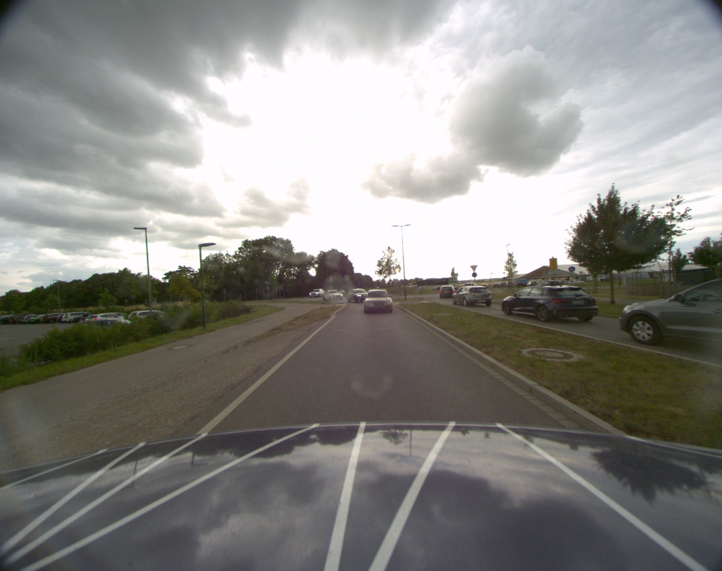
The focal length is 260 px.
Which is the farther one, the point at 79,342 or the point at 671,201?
the point at 671,201

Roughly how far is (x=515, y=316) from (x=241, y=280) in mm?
66948

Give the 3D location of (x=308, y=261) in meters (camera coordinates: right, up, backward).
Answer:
(-15.39, 6.79, -77.02)

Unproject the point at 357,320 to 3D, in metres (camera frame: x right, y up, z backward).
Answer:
(-0.19, -1.80, -13.68)

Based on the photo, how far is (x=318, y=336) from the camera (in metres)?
9.17

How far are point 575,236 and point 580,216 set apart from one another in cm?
135

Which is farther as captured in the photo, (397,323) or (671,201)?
(671,201)

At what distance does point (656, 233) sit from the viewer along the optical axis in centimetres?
1357

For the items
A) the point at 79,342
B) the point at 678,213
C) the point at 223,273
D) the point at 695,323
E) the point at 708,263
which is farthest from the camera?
the point at 223,273

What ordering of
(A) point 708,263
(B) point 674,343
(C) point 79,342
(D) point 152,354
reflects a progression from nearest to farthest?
(B) point 674,343 < (D) point 152,354 < (C) point 79,342 < (A) point 708,263

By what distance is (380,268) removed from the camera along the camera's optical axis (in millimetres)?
52173

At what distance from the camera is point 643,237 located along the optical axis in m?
13.7

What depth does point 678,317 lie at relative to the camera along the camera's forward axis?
17.7ft

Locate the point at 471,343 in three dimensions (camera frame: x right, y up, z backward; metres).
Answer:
(2.57, -1.36, -6.13)

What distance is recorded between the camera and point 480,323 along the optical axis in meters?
10.3

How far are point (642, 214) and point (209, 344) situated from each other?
2283 centimetres

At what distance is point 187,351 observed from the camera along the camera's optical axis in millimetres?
8638

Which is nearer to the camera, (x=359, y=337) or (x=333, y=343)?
(x=333, y=343)

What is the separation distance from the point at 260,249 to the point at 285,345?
6168 centimetres

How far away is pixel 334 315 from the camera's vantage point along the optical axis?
16.0 m

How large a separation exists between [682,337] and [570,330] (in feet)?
11.3

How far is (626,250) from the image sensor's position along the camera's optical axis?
14114 mm

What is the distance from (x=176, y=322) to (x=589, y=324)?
62.8 feet
